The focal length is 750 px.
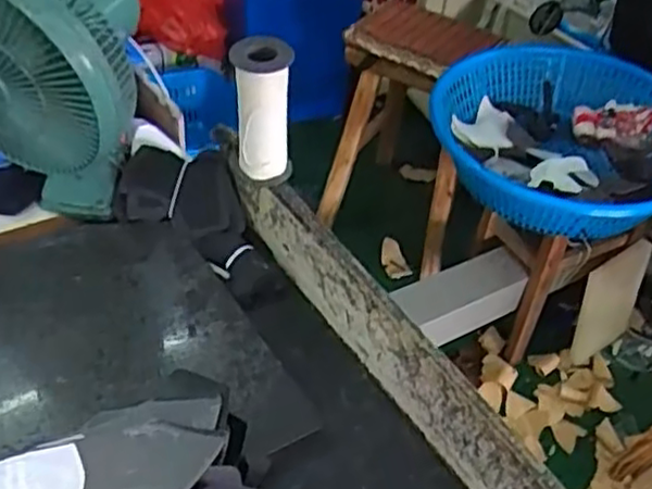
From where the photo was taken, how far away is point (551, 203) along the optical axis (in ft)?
4.411

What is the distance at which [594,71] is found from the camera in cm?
165.3

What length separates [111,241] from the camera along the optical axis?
0.842 metres

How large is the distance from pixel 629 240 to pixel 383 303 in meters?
1.189

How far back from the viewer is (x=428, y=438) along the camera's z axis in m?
0.695

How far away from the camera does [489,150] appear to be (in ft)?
5.010

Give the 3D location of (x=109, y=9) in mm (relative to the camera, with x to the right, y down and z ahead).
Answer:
(-235, -256, 826)

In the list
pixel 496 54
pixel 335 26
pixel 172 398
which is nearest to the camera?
pixel 172 398

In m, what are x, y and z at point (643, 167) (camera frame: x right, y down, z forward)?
(0.672, -0.162, 1.571)

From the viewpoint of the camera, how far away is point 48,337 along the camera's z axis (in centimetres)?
71.7

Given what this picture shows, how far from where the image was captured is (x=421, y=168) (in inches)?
90.70

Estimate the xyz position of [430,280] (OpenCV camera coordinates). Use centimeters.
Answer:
(22.7, 7.9, 162.0)

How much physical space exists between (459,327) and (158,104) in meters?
0.885

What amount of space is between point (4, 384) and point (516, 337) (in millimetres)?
1236

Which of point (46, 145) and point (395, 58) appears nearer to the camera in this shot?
point (46, 145)

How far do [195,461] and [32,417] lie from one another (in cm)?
20.5

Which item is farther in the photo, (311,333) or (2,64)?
(311,333)

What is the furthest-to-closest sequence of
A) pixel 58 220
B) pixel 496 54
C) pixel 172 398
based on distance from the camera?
pixel 496 54, pixel 58 220, pixel 172 398

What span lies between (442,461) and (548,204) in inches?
30.79

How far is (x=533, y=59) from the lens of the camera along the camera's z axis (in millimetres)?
1673

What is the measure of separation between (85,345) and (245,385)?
15.7 centimetres

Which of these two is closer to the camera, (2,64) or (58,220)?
(2,64)

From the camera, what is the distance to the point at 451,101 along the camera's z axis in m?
1.566
